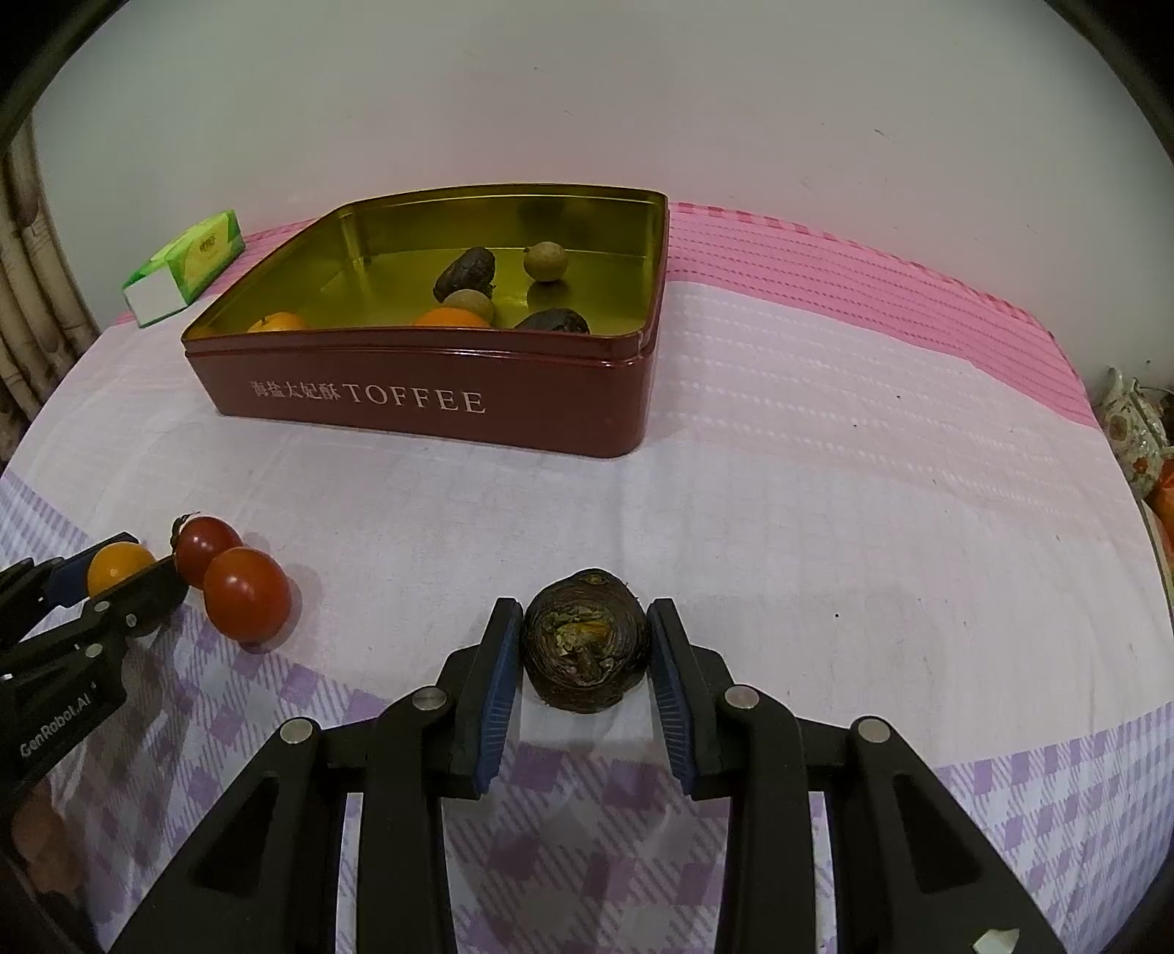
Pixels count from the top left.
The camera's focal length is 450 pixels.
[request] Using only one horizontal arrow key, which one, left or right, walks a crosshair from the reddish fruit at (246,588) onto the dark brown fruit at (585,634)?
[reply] right
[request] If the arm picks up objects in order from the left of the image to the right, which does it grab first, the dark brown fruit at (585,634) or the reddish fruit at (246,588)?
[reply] the reddish fruit
